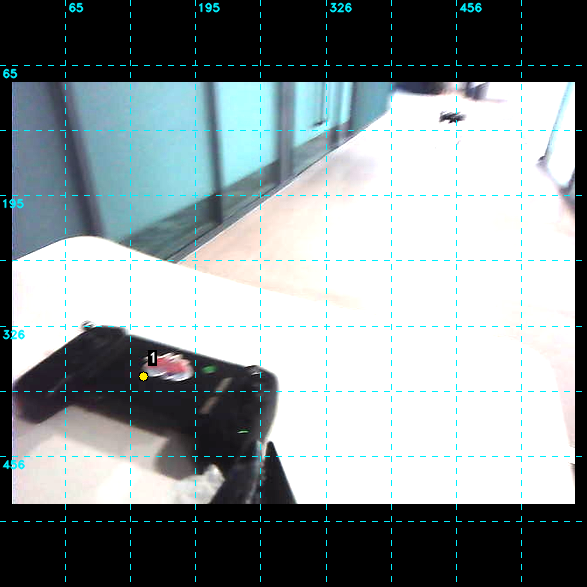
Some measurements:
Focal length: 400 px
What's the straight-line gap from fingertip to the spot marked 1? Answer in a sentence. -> The distance separating the spot marked 1 from the fingertips is 30.3 cm.
